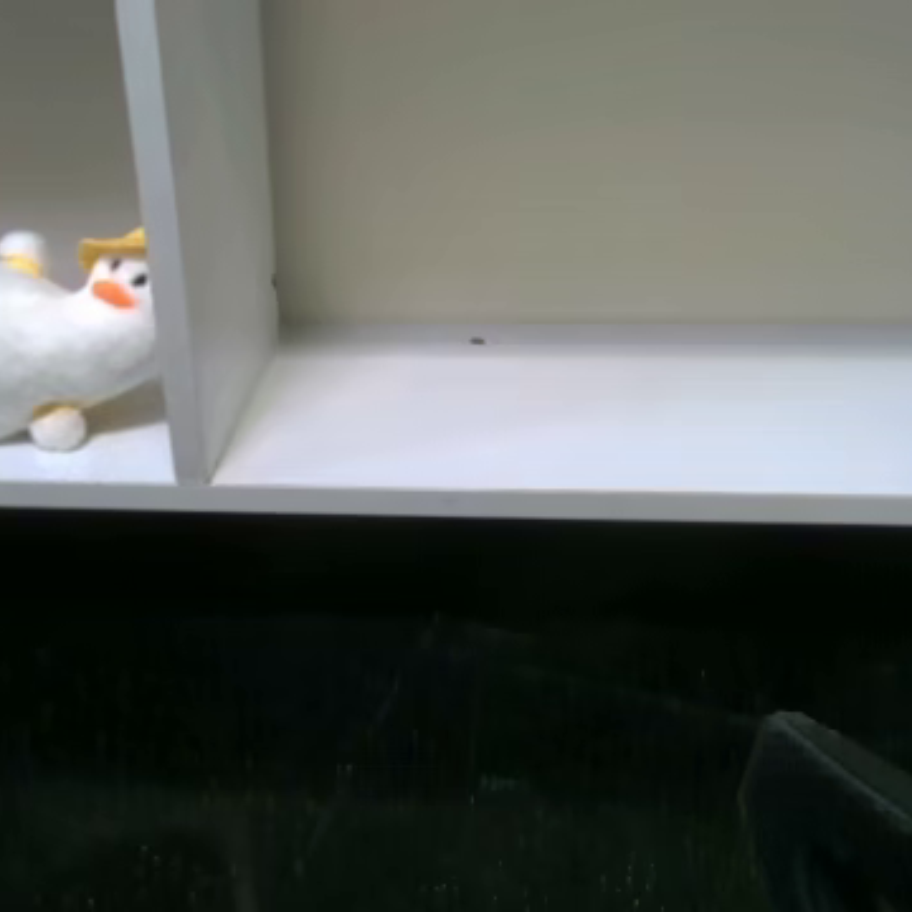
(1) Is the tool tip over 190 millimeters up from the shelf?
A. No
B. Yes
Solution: A. No
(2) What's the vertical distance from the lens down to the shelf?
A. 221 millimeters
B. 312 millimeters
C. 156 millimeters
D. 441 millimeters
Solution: C. 156 millimeters
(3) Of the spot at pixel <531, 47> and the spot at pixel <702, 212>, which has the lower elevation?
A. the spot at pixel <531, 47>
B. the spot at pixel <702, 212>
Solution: B. the spot at pixel <702, 212>
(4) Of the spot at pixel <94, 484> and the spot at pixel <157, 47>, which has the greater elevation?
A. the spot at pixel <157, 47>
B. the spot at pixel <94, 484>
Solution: A. the spot at pixel <157, 47>
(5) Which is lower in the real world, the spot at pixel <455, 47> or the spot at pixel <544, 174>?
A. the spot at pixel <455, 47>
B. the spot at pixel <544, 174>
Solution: B. the spot at pixel <544, 174>
